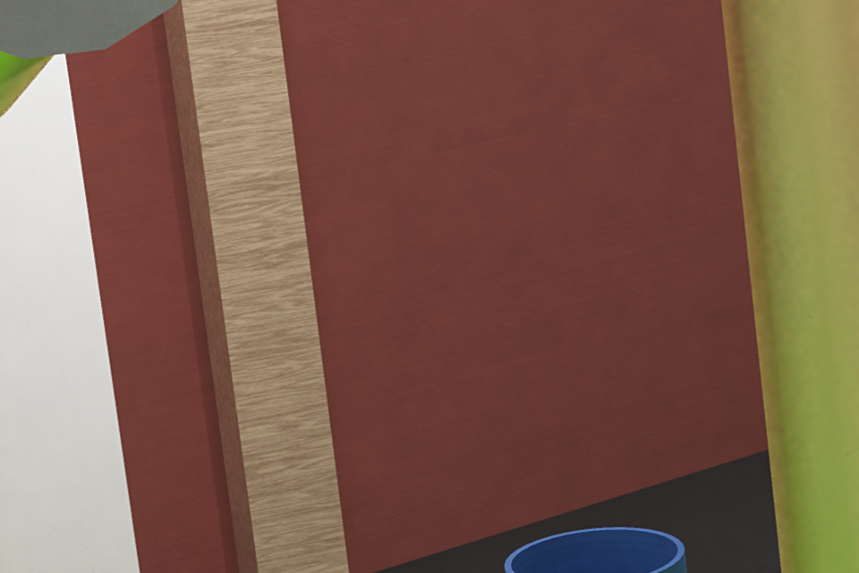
Not the pixel distance, the real one: how far is the spot at pixel x=182, y=257 from the spot at pixel x=525, y=531 in m? No need to be exact. 0.8
Depth order question: does the spot at pixel x=565, y=547 come after the spot at pixel x=138, y=245 going away from the camera? (Y/N) N
depth from camera for the spot at pixel x=182, y=257
In m, please. No need to be exact. 4.5
I'd like the distance from the camera to the spot at pixel x=525, y=531. In m, please. No need to be exact. 4.9
